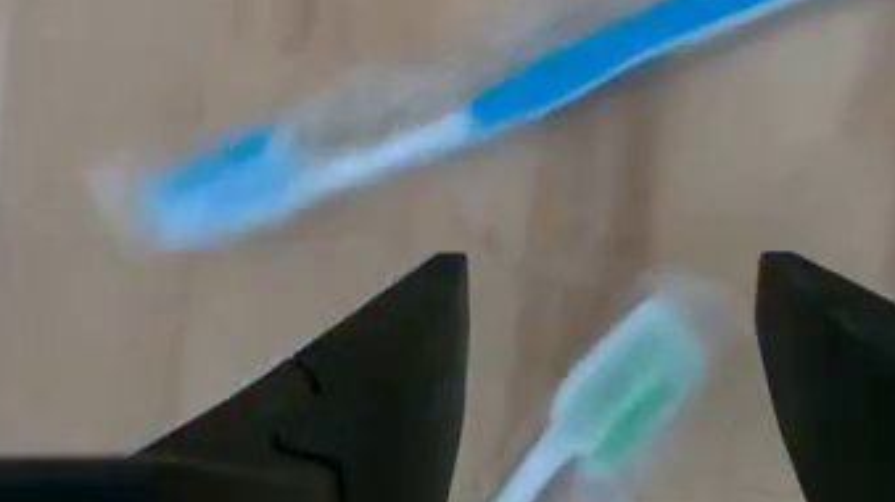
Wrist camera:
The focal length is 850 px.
Question: For the green toothbrush seen at (579,447), give the up-or-down offset from the gripper's boresight in the wrist image. Answer in inches. Positive means down.
Answer: 2.1

Question: Robot, how far forward along the approach axis is the green toothbrush seen at (579,447) from your fingertips? Answer in inches.
Answer: 1.2

